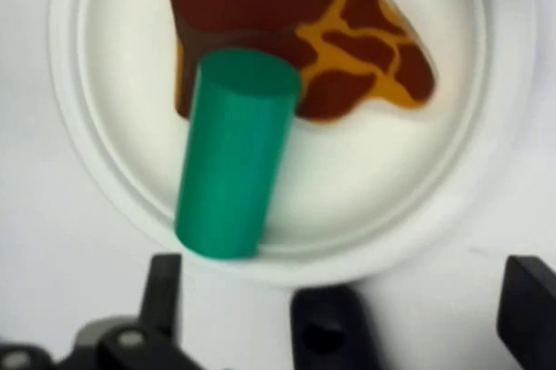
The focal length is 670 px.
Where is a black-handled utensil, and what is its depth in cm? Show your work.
Position in the image: (333, 353)
Edges: (294, 365), (378, 355)
Size in the image = sqrt((378 - 294)**2 + (365 - 355)**2) = 85 px
True size ~ 2.8 cm
Distance from the camera = focal length * true size / size in the image = 670 * 2.8 / 85 = 22.1 cm
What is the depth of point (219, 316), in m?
0.260
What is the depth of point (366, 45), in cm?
20.0
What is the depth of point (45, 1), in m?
0.241
